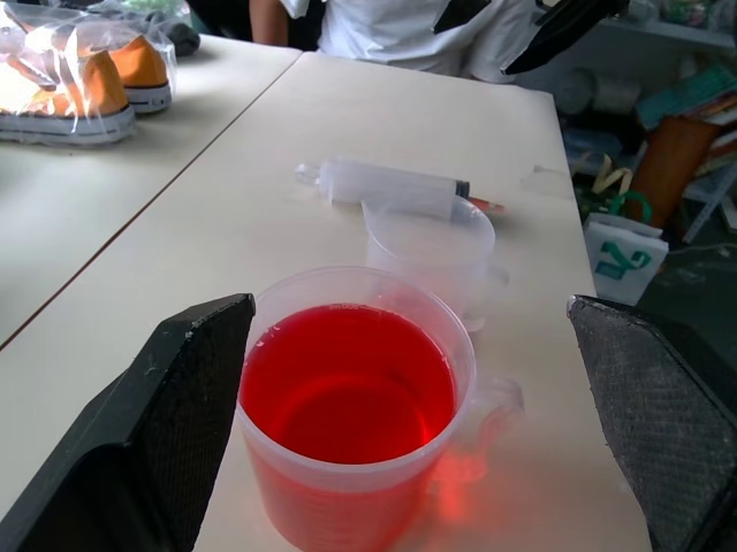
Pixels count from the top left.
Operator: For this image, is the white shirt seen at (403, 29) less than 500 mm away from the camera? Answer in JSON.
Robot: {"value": false}
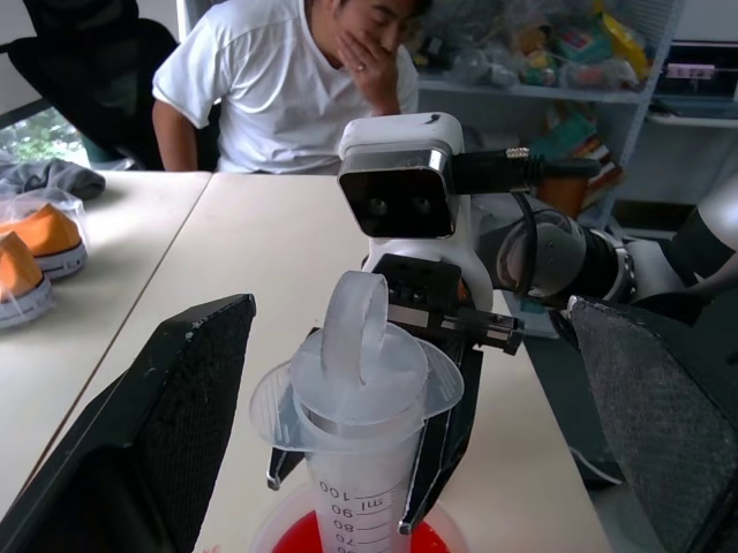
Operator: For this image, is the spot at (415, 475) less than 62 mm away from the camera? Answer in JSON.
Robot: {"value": false}
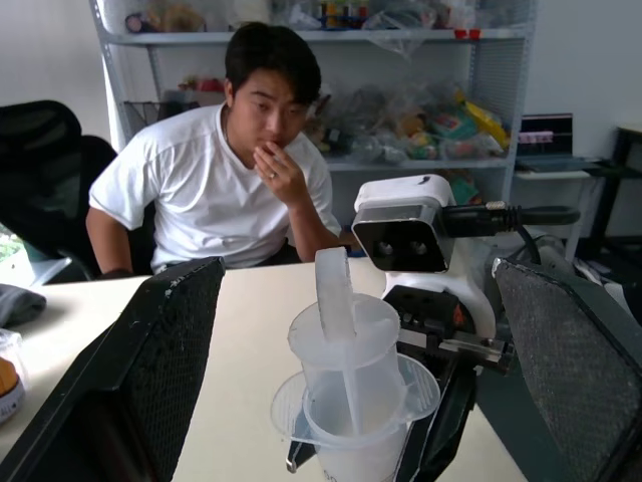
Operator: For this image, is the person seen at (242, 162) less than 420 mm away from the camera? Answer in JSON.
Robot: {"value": false}
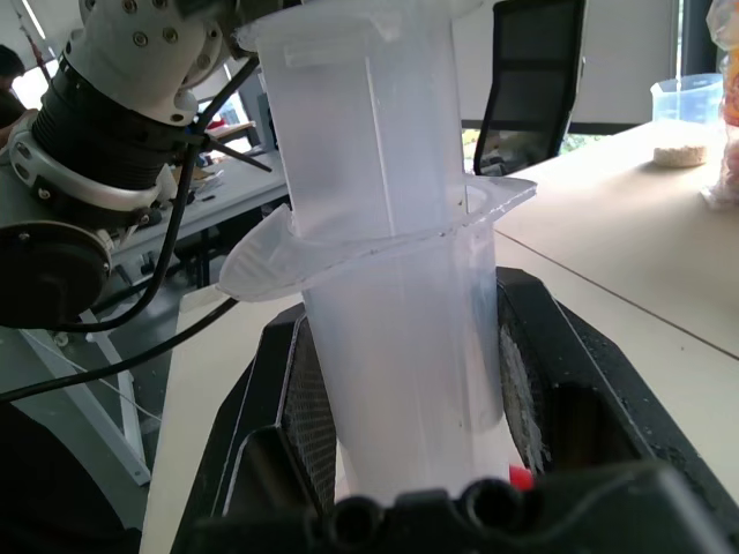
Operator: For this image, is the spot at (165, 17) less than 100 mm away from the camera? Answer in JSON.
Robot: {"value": false}
